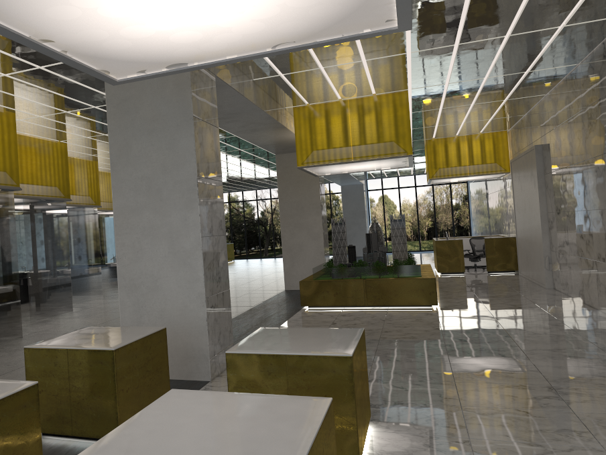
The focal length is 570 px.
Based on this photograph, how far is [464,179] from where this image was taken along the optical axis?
2888 cm

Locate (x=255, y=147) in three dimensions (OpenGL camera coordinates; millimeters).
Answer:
(-2002, 3362, -24455)

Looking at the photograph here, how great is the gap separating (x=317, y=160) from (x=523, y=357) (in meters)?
7.99

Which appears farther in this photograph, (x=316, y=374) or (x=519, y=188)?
(x=519, y=188)

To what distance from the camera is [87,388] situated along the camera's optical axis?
20.8ft

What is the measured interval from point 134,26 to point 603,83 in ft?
40.2

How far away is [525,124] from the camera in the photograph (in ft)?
75.6

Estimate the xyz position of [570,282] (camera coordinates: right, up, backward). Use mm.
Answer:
(7196, -1537, -18295)

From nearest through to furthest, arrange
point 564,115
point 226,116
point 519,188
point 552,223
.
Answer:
point 226,116 < point 564,115 < point 552,223 < point 519,188

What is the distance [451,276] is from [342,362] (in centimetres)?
2113

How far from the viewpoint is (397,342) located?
12276 millimetres

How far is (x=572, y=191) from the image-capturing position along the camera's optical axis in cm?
1737

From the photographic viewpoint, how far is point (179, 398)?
4.34 meters

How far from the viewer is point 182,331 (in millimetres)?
9376

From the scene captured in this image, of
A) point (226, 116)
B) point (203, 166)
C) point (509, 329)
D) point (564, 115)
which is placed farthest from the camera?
point (564, 115)

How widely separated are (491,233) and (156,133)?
28.5m

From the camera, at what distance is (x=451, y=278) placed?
986 inches

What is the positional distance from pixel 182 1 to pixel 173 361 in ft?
21.9

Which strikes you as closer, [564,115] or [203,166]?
[203,166]

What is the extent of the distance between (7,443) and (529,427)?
5.72m

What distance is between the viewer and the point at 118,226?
9553 millimetres

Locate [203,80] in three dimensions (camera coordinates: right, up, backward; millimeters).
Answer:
(-1709, 2591, -9949)

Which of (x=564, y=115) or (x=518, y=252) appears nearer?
(x=564, y=115)
